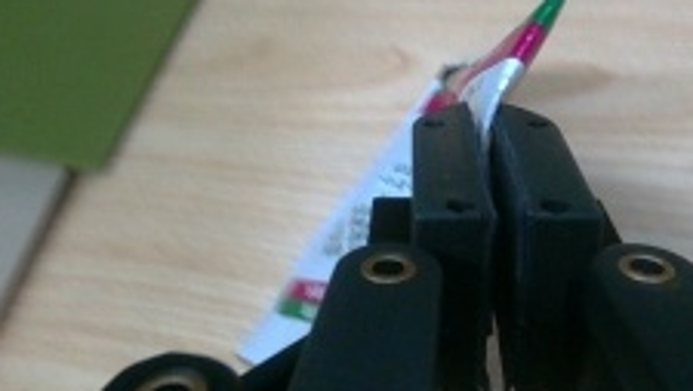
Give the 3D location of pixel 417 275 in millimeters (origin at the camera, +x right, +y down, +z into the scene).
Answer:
(8, 8, 71)

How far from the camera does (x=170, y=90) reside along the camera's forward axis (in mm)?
192

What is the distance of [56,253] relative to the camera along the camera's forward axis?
172 millimetres

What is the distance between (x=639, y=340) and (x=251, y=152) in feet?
0.413

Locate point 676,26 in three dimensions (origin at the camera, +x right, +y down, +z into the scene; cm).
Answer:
(8.2, -4.2, 15.6)

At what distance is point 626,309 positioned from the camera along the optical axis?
6.4 centimetres

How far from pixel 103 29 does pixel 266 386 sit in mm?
133

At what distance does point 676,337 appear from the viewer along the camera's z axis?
60 millimetres

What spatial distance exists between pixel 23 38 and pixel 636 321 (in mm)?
141

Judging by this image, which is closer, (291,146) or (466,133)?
(466,133)

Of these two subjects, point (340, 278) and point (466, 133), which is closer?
point (340, 278)

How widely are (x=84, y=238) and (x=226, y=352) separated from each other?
0.187 ft

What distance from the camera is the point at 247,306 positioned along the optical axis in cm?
15.1

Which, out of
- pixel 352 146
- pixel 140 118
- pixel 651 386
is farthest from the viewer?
pixel 140 118

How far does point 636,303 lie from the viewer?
0.213 ft

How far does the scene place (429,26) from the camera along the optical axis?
179 mm

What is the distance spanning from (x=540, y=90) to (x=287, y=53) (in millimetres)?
71

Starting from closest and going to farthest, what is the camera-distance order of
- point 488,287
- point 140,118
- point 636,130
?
point 488,287 → point 636,130 → point 140,118

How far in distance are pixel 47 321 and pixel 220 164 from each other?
53 mm

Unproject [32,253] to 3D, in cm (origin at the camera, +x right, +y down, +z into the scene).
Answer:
(-7.6, 1.4, 17.4)

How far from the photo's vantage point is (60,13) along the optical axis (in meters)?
0.160

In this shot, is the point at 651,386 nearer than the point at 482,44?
Yes

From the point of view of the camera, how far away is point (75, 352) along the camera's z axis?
15.7 centimetres
